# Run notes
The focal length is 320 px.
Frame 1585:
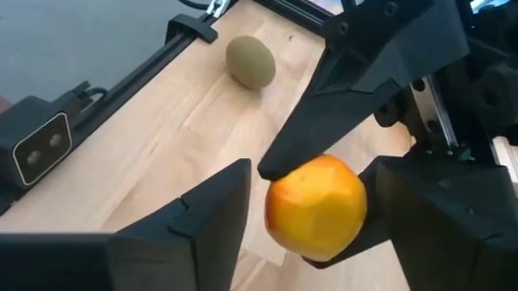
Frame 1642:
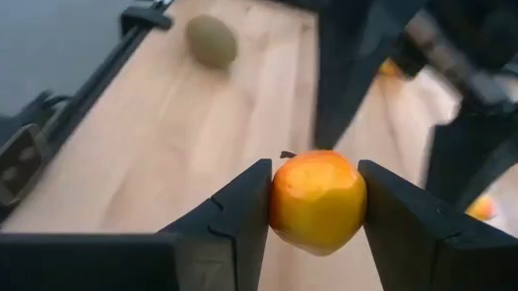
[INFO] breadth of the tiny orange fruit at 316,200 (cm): 2.7
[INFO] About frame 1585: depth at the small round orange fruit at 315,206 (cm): 8.4
